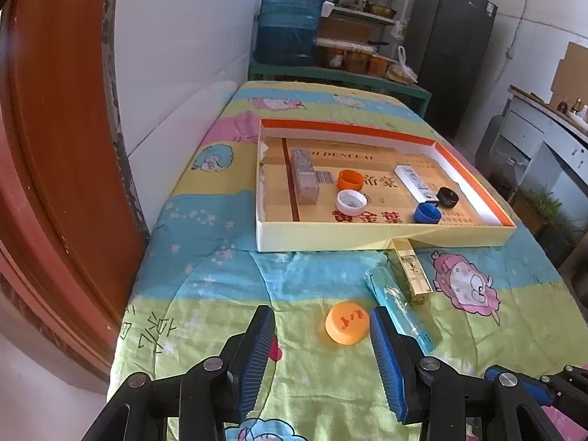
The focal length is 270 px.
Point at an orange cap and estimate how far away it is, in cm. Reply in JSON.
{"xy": [347, 320], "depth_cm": 17.6}
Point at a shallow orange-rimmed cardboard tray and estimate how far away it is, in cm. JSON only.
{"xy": [388, 145], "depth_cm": 41.1}
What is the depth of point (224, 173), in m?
0.291
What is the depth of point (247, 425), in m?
0.124
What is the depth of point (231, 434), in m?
0.117
